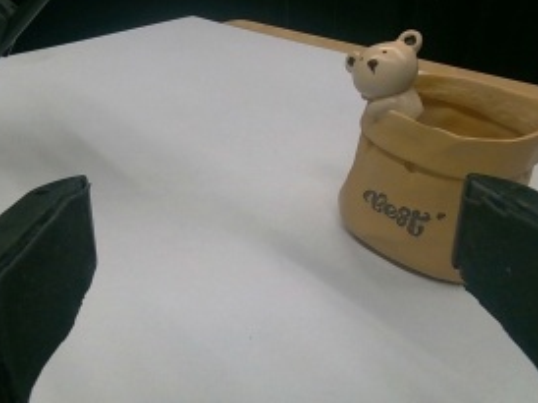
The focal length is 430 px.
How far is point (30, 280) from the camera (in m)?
0.066
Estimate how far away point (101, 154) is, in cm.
32.2
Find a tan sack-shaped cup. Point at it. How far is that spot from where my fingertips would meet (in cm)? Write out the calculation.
Where the fingertips would meet: at (270, 199), depth ~ 11.2 cm
Tan sack-shaped cup: at (450, 183), depth ~ 17.6 cm
Ahead = object depth - fingertip depth = 17.6 - 11.2 = 6.4 cm
Right of the fingertips ~ 8.0 cm
Down from the fingertips ~ -0.2 cm
Distance = sqrt(ahead**2 + right**2 + down**2) = sqrt(6.4**2 + 8.0**2 + (-0.2)**2) = 10.2 cm
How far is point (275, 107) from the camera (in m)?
0.387
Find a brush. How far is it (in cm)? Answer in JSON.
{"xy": [18, 14], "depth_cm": 20.1}
